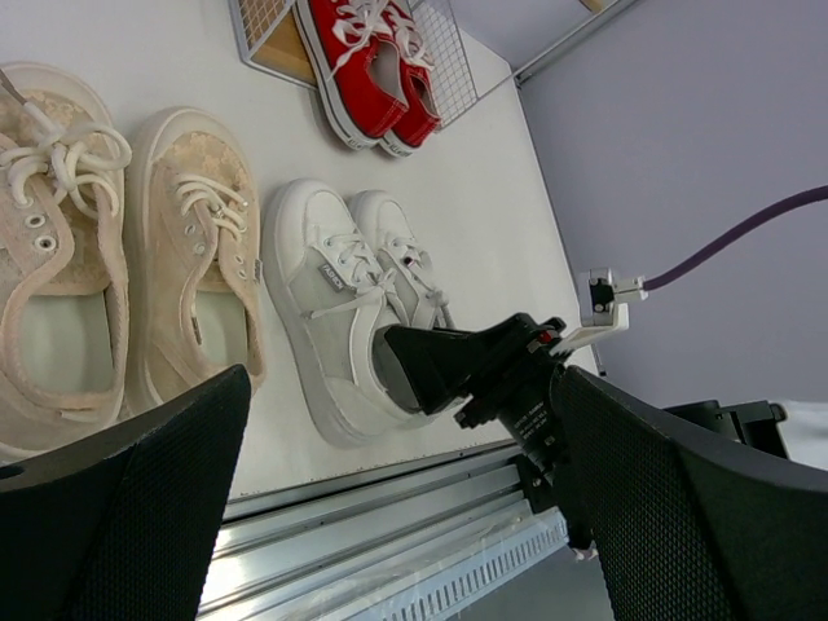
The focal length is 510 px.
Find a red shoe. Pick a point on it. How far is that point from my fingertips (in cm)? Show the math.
Where the fingertips would meet: pixel (403, 375), depth ≈ 14.9 cm
Red shoe: pixel (346, 35), depth ≈ 52.7 cm
Ahead = object depth - fingertip depth = 52.7 - 14.9 = 37.8 cm
Right of the fingertips ≈ -6.9 cm
Down from the fingertips ≈ -30.8 cm
Straight-line distance = √(ahead² + right² + down²) = √(37.8² + (-6.9)² + (-30.8)²) = 49.2 cm
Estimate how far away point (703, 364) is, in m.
0.842
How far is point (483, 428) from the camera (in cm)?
58.7
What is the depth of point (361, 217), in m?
0.490
